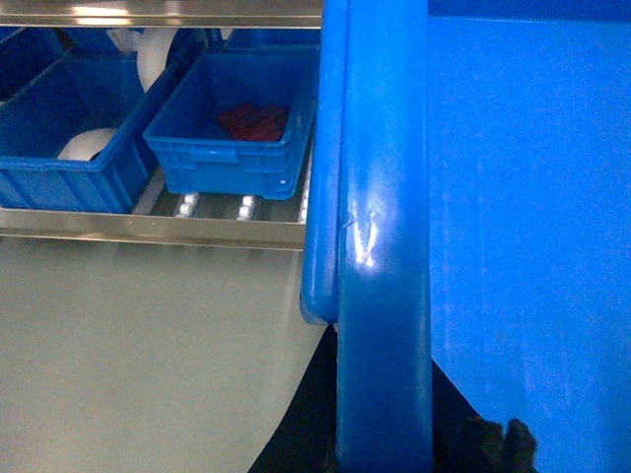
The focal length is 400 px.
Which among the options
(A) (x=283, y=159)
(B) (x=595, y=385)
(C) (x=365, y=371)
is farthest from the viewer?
(A) (x=283, y=159)

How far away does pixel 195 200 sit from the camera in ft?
3.19

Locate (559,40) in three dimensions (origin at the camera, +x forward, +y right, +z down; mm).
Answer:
(261, 153, -135)

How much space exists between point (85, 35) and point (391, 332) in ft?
4.76

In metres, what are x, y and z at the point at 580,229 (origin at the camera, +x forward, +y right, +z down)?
(0.232, 0.147, -0.010)

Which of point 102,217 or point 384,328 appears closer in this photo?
point 384,328

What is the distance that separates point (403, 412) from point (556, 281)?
0.20m

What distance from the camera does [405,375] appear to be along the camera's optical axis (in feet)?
0.21

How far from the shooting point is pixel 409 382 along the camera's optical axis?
0.06m

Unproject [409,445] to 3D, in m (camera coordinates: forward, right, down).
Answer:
(0.063, 0.013, 0.032)

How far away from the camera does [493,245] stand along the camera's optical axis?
0.23 metres

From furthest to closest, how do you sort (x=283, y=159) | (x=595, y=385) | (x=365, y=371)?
1. (x=283, y=159)
2. (x=595, y=385)
3. (x=365, y=371)

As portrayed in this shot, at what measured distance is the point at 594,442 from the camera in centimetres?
20.0

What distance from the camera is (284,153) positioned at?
846 mm

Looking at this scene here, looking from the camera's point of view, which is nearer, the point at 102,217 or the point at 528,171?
the point at 528,171

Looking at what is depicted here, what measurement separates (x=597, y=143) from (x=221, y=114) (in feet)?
3.47

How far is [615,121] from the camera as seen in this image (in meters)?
0.25

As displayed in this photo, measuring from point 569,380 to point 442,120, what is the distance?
16.5 cm

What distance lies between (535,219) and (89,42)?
1.38m

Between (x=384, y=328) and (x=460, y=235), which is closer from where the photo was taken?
(x=384, y=328)

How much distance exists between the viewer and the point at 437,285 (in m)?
0.22

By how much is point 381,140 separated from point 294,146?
0.85m

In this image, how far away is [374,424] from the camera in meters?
0.06
